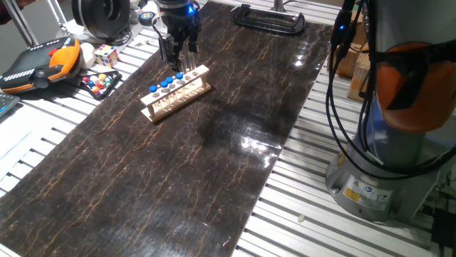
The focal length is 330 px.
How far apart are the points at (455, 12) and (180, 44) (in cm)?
53.0
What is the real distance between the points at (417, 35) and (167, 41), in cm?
48.2
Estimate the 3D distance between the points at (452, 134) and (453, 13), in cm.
18.6
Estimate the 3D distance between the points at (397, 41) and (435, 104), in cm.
10.5
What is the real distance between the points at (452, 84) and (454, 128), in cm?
7.6
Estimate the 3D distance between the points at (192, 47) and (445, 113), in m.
0.590
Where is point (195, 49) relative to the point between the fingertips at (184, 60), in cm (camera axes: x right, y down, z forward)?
2.6, -3.1, 1.7
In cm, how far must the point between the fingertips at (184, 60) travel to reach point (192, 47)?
4.4
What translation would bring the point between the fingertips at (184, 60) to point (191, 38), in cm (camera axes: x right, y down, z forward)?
1.7, -5.4, -0.1
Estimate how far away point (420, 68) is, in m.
0.457
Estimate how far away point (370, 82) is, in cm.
52.8
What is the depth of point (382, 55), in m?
0.485
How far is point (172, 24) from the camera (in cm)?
72.3
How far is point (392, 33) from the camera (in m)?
0.466
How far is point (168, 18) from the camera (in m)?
0.714
